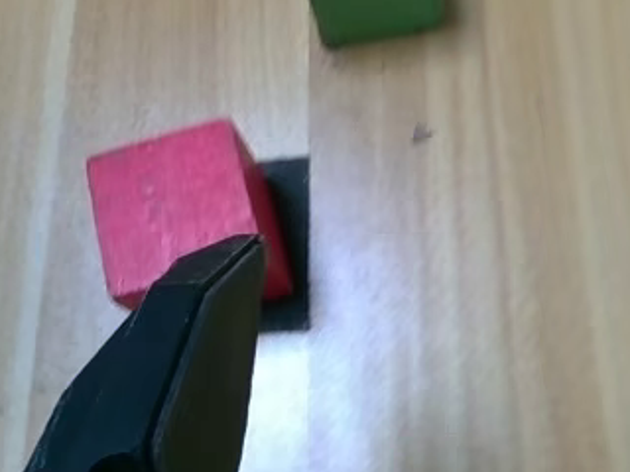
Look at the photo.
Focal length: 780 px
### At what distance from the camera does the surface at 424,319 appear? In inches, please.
8.5

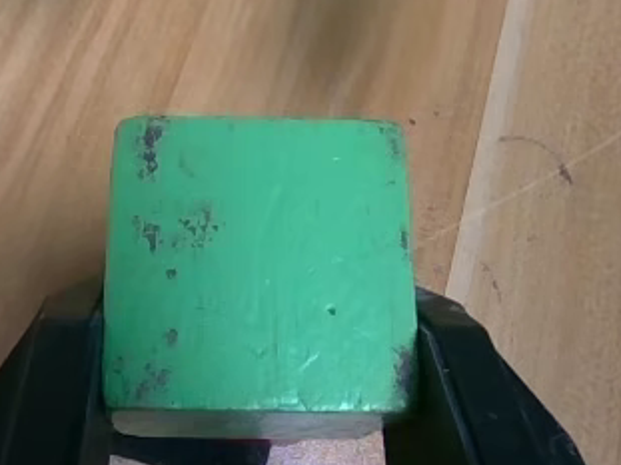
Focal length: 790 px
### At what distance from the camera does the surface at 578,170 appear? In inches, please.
8.8

